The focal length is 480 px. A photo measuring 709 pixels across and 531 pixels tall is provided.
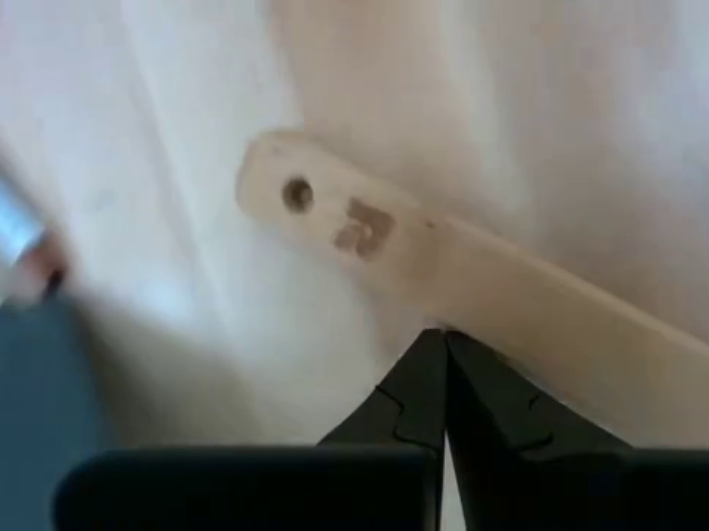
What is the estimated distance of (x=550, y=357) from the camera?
97 millimetres

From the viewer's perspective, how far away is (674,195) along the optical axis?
0.285 ft

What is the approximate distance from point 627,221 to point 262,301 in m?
0.086

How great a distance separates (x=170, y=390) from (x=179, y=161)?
0.208 feet

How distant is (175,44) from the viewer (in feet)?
0.429

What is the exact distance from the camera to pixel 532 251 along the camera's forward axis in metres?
0.099

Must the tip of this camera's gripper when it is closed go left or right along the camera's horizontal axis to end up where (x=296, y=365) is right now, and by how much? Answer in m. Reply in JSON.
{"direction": "left", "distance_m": 0.035}

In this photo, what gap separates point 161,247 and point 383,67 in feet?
0.253

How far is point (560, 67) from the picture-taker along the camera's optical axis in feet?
0.306

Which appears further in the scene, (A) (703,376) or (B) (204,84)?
(B) (204,84)

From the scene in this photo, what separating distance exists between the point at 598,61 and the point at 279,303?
3.52 inches

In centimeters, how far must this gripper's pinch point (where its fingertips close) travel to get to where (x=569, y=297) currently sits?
3.0

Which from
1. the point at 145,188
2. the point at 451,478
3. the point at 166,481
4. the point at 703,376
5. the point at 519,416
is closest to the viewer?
the point at 166,481

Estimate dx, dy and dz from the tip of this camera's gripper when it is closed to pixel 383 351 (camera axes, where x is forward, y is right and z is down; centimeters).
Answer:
(0.6, -1.4, 0.1)

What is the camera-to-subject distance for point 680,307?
0.289 feet

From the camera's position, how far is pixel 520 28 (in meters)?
0.096

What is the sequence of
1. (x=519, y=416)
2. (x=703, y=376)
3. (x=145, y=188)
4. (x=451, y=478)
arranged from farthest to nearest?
(x=145, y=188), (x=451, y=478), (x=703, y=376), (x=519, y=416)

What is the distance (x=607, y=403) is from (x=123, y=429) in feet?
0.434

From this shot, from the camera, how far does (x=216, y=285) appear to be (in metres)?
0.131

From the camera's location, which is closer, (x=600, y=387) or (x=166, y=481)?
(x=166, y=481)

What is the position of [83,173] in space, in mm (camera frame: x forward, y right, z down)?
(148, -79, -27)

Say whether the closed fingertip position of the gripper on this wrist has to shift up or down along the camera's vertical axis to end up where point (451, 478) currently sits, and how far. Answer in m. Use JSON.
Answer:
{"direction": "down", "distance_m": 0.030}

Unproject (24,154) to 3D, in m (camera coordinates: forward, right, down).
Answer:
(0.157, -0.101, -0.034)

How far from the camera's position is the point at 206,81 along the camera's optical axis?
0.420 feet

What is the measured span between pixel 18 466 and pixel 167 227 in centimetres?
9.0

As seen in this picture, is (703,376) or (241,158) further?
(241,158)

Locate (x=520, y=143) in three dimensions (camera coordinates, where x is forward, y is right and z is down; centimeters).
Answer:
(9.8, 3.5, -2.5)
